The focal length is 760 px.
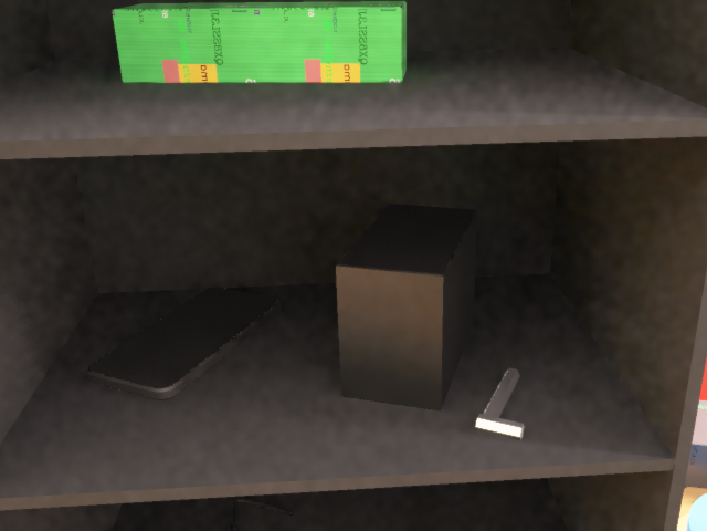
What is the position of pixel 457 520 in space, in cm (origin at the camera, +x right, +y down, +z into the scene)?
(8.6, 21.0, 62.2)

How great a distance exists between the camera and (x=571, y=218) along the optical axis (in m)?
0.561

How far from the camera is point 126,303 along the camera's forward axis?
1.967ft

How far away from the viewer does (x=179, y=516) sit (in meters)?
0.641

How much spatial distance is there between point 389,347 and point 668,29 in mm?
228

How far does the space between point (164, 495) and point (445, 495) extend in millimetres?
321

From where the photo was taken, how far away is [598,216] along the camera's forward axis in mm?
503

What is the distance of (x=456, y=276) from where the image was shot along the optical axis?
1.496 ft

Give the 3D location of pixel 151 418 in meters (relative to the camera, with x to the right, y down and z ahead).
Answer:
(-0.119, 0.090, 0.453)

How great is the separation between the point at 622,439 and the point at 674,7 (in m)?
0.231

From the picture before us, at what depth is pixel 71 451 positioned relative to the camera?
0.426m

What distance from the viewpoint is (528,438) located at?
42.0 cm

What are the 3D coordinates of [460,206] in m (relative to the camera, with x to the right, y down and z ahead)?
(0.085, -0.047, 0.600)

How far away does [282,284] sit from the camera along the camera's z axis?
2.039ft

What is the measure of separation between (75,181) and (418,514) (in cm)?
37.9

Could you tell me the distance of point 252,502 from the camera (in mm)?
647
